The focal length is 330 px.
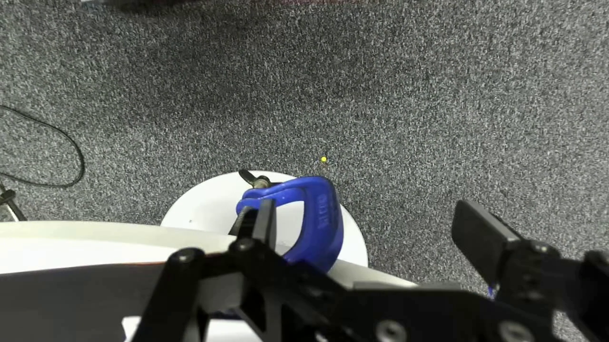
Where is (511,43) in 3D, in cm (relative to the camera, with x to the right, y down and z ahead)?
(53.0, -31.9, 81.5)

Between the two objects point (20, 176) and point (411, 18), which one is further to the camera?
point (20, 176)

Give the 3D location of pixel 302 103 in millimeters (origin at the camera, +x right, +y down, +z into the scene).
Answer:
(8, -182, 886)

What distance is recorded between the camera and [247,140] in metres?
0.929

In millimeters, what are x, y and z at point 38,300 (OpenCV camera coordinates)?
(-166, 83, 207)

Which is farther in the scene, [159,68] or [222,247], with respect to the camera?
[159,68]

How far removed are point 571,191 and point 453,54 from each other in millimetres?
556

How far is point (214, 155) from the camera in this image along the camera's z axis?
37.39 inches

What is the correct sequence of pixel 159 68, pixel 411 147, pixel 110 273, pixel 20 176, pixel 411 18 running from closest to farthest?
pixel 110 273 → pixel 411 18 → pixel 159 68 → pixel 411 147 → pixel 20 176

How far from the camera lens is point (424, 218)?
1.005 metres

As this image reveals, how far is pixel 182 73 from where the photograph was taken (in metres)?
0.865

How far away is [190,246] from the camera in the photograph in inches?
7.84

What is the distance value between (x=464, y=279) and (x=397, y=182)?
0.436m

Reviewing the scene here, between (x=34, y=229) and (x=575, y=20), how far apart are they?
110.0 centimetres

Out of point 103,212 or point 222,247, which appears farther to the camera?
point 103,212

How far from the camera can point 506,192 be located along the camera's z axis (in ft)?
3.164

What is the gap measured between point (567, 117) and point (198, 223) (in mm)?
1076

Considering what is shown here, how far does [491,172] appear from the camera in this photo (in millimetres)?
943

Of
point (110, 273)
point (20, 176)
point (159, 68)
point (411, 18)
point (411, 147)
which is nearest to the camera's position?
point (110, 273)

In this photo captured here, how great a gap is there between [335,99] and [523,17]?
0.491 m

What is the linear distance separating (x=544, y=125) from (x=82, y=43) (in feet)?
4.101

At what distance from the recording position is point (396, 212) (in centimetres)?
100.0

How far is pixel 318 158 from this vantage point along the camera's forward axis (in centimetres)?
94.4
